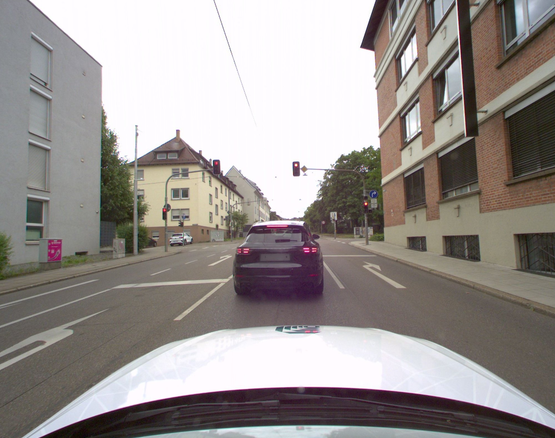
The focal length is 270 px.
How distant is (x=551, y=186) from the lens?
252 inches

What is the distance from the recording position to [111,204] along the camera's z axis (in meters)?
19.7

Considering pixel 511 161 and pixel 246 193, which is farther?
pixel 246 193

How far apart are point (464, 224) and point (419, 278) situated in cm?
421

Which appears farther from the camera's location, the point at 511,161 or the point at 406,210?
the point at 406,210

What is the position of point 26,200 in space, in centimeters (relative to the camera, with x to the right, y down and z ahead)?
(-1211, -88, 1394)

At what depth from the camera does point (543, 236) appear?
6.75 meters

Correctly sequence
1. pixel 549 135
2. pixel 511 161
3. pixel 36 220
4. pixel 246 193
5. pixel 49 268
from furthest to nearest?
pixel 246 193, pixel 36 220, pixel 49 268, pixel 511 161, pixel 549 135

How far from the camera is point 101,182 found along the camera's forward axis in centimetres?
1971

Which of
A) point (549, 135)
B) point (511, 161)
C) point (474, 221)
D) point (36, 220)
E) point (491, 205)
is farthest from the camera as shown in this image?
point (36, 220)

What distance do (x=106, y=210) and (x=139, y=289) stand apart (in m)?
15.9

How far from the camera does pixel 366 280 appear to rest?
7365mm

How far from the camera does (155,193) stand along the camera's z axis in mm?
38985

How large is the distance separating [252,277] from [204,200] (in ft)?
122

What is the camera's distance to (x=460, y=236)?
1035 centimetres

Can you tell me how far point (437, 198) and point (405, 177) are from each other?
4023 mm

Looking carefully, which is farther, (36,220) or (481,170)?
(36,220)

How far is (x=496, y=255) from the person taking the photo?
8273mm

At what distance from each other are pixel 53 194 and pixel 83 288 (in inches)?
402

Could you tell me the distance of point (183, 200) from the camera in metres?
38.6

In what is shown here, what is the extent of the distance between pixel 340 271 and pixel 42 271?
1182cm

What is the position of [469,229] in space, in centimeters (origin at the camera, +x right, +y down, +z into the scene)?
(713, 38, 958)

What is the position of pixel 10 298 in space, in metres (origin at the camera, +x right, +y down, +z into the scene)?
(-6.87, 2.04, 7.39)
